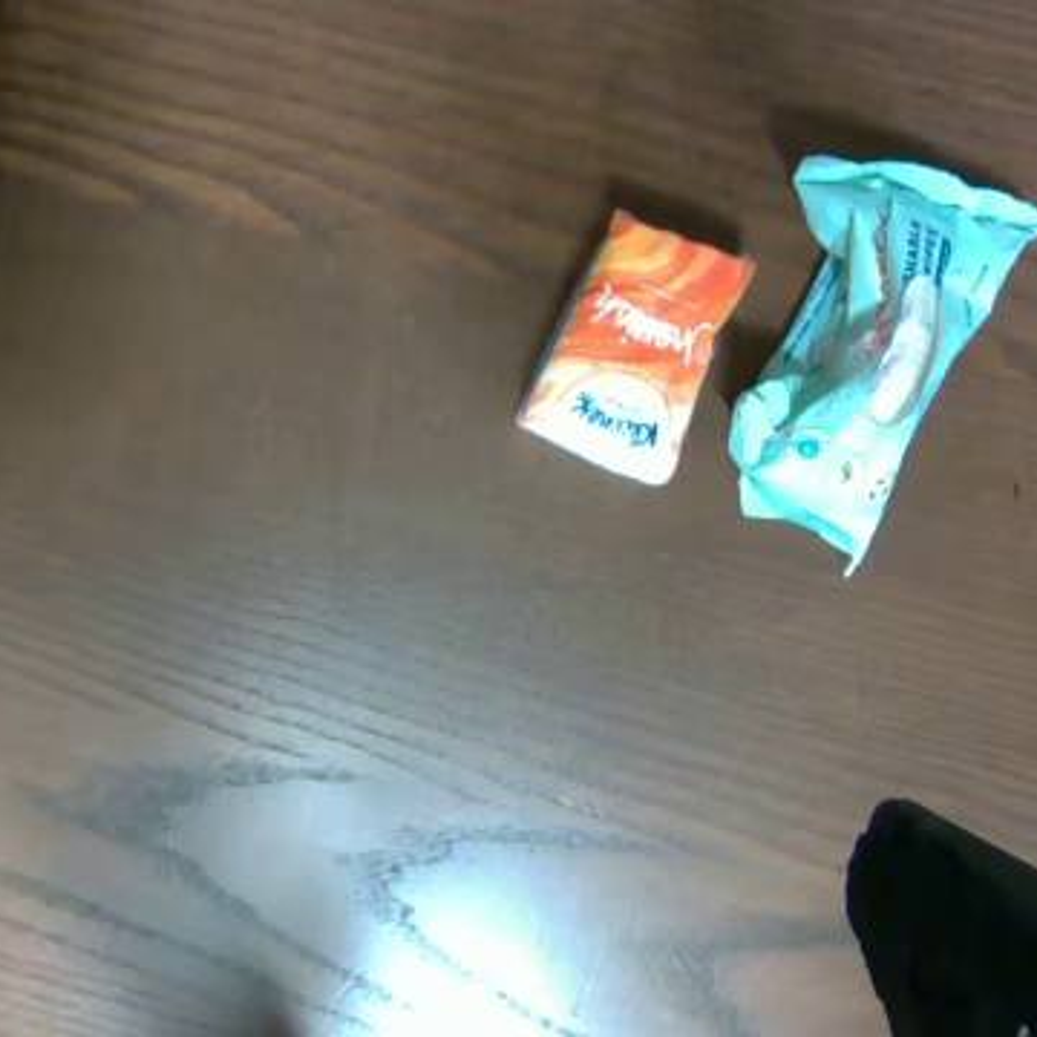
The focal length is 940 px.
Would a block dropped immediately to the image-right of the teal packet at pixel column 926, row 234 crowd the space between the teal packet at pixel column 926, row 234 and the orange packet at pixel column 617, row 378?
No.
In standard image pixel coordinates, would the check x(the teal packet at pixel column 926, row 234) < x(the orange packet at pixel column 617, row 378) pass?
No.
